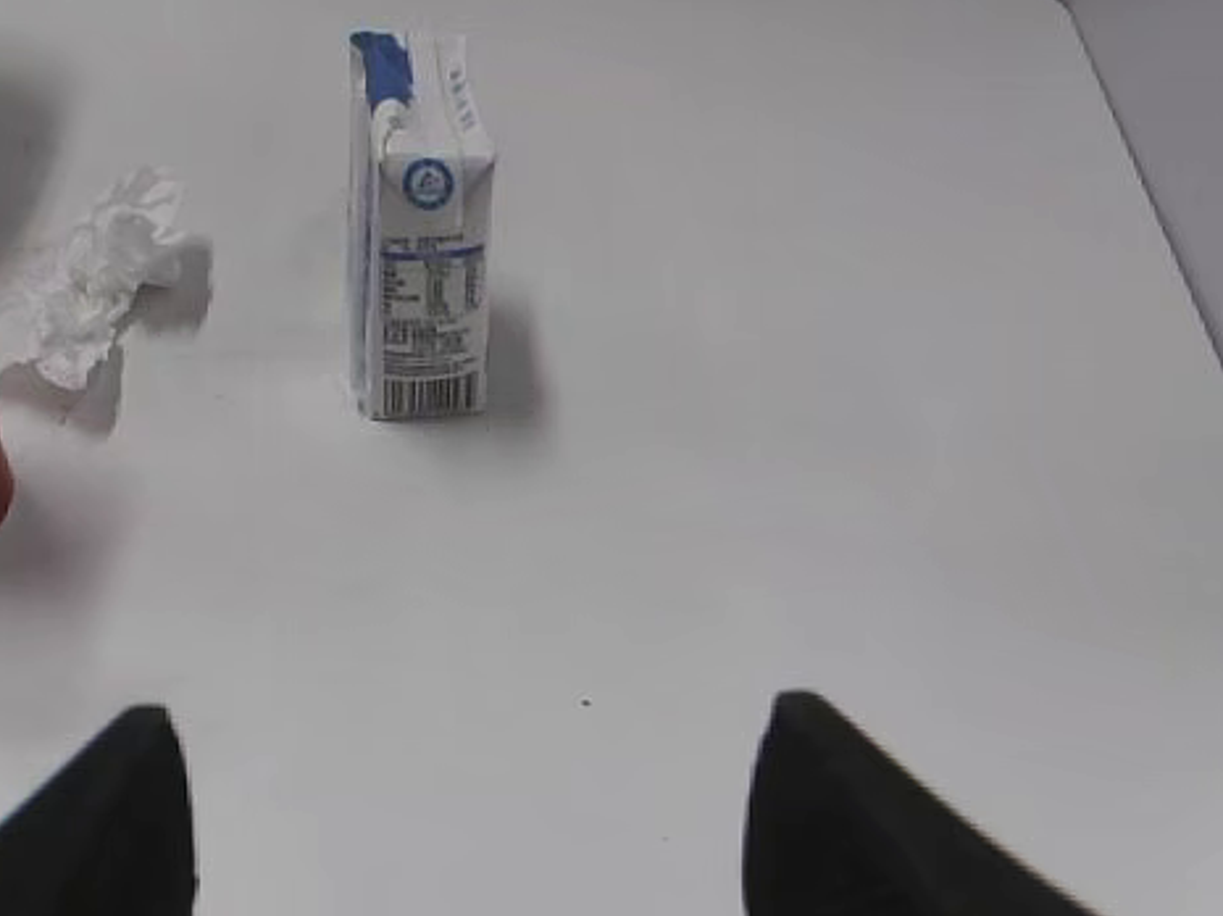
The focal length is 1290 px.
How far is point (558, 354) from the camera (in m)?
0.455
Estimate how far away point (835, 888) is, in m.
0.097
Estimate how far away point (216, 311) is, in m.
0.454
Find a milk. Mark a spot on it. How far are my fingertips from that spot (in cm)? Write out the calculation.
Where the fingertips would meet: at (480, 807), depth ≈ 12.1 cm
Milk: at (424, 161), depth ≈ 35.1 cm
Forward = object depth − fingertip depth = 35.1 − 12.1 = 23.0 cm
Right of the fingertips ≈ -1.7 cm
Down from the fingertips ≈ -12.7 cm
Distance = √(forward² + right² + down²) = √(23.0² + (-1.7)² + (-12.7)²) = 26.3 cm
